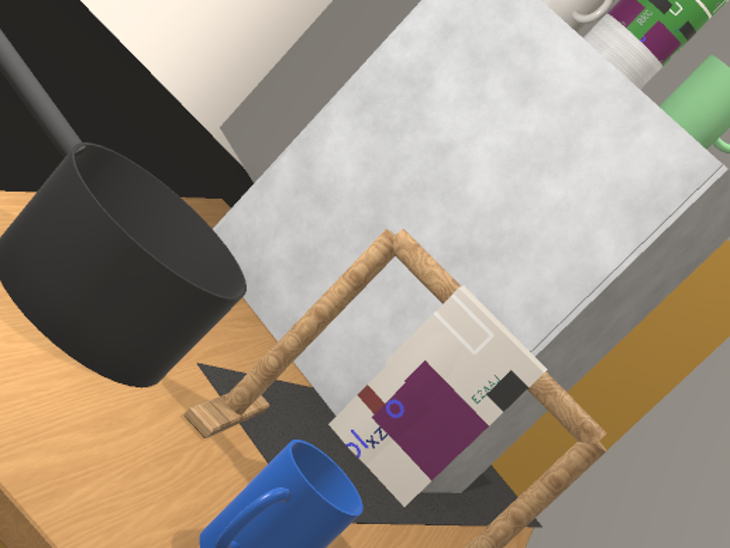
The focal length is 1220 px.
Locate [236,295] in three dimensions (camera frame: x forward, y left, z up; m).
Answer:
(1.110, 0.118, -0.019)

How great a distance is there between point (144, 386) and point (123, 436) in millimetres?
103

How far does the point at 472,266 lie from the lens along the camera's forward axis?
135.6cm

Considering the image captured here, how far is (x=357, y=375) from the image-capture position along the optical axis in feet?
4.580

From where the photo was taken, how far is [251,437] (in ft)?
3.831

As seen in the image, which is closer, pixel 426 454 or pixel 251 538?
pixel 251 538

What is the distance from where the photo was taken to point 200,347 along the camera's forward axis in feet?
4.115

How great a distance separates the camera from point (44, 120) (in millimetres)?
1072

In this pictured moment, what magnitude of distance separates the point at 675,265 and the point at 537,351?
20.5 cm

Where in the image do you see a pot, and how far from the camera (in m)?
(95, 258), 0.992 m

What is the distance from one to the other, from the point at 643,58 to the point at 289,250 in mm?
463

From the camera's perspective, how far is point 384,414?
1.142 meters

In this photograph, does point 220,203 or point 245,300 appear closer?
point 245,300

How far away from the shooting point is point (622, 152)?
1303mm

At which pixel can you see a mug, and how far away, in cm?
[713, 106], 130.9 cm

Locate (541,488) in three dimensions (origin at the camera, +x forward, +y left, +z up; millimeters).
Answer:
(1080, -156, -189)

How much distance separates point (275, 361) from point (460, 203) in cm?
34.5

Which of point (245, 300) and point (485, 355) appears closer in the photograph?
point (485, 355)

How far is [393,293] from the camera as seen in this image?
1393mm
